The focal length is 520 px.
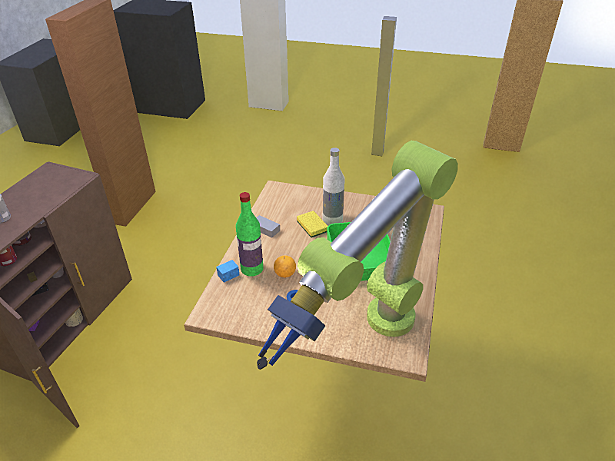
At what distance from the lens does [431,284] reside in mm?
1674

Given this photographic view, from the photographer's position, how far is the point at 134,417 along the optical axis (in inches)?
90.61

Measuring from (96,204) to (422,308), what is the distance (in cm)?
172.6

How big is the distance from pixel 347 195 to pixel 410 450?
110.4 centimetres

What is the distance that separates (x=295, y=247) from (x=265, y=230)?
13.1 cm

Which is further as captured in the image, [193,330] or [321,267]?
[193,330]

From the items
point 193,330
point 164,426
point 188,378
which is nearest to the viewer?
point 193,330

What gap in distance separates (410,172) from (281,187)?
0.941m

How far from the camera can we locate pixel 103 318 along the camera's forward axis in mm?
2751

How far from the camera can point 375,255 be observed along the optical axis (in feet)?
5.842

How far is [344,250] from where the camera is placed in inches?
47.48

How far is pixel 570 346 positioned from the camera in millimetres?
2588

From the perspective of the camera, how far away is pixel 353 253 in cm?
120.7

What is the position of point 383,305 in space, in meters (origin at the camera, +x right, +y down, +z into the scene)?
(0.219, 0.215, 1.483)

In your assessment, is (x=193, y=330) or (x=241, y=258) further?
(x=241, y=258)

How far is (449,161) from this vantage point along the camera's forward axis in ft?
3.979

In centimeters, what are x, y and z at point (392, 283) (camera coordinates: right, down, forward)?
(23.3, 14.7, 142.4)
